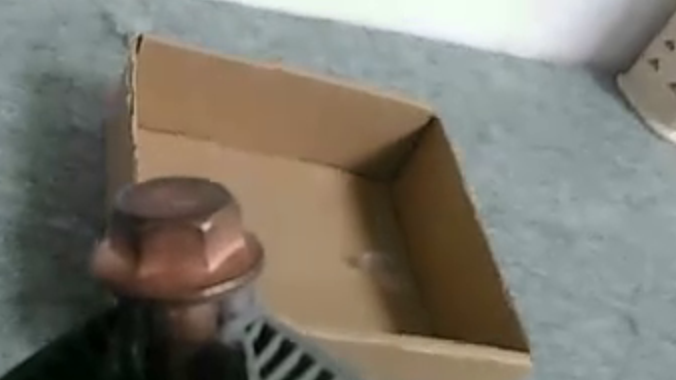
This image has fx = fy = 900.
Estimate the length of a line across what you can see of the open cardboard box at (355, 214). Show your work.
True size ≈ 20.3 cm
Endpoints: (128, 48), (527, 340)
Size in pixels = √((527 - 128)² + (340 - 48)²) = 494 px
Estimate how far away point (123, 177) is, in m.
0.360
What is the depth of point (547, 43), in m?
0.625
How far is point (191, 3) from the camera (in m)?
0.526
